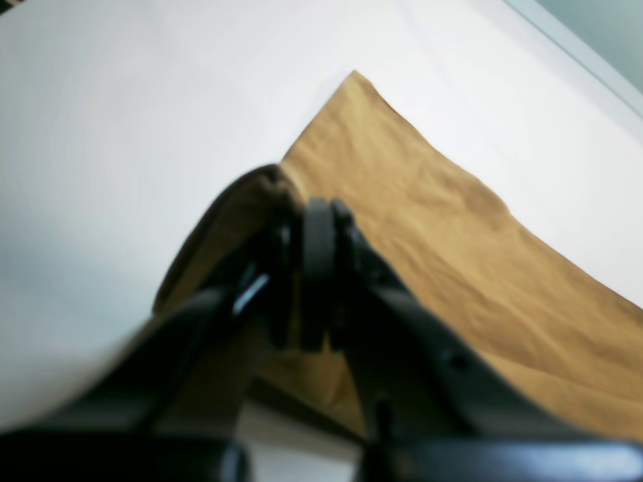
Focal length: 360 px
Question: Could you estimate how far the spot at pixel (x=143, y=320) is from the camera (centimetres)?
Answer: 20

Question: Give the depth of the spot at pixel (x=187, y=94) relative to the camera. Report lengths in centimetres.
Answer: 27

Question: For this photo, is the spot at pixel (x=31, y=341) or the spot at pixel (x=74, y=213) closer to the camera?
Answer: spot at pixel (x=31, y=341)

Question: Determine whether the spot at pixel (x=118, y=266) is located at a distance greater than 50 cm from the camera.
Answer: no

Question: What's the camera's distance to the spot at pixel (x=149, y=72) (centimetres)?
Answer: 26

